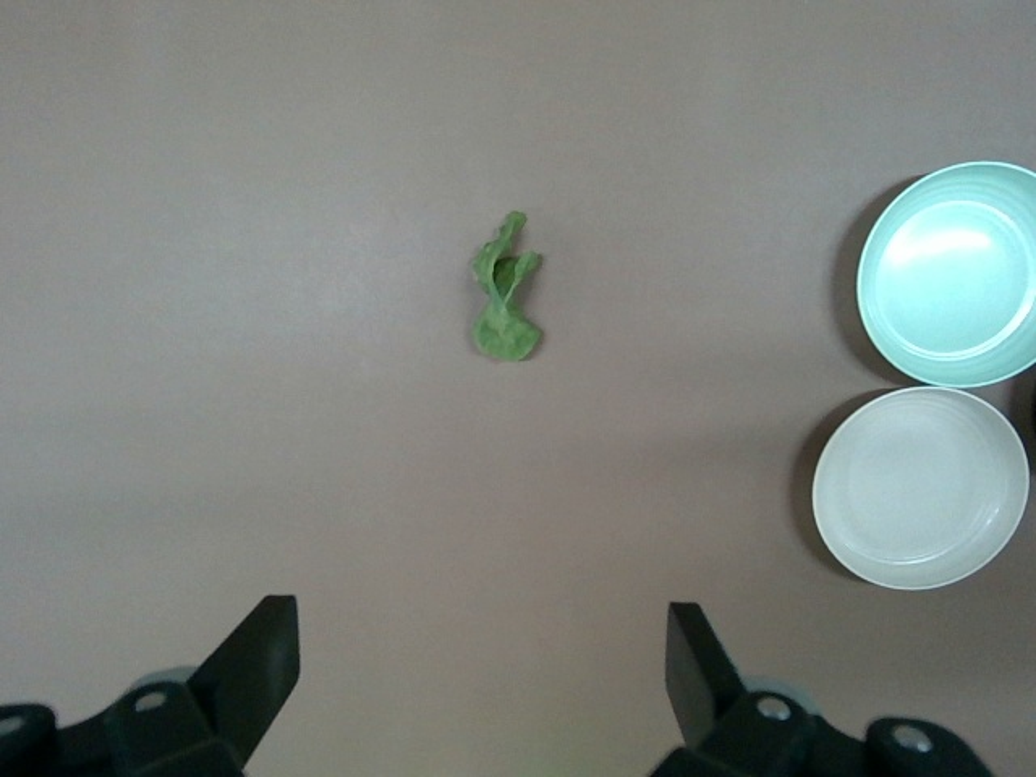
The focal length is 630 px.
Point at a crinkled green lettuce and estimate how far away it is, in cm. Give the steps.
Pixel: (505, 335)
Edge pixels: (507, 216), (507, 360)
Size in the image = 360 − 216 = 144 px
Actual size ≈ 13.3 cm
Distance from the camera = focal length × actual size ÷ size in the image = 630 × 13.3 ÷ 144 = 58.2 cm
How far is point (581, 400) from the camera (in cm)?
60.9
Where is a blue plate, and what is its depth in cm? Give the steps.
Pixel: (947, 263)
Edge pixels: (946, 169), (946, 386)
Size in the image = 386 − 169 = 217 px
Actual size ≈ 19.2 cm
Distance from the camera = focal length × actual size ÷ size in the image = 630 × 19.2 ÷ 217 = 55.7 cm
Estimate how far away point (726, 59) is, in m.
0.558
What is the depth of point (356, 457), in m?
0.626
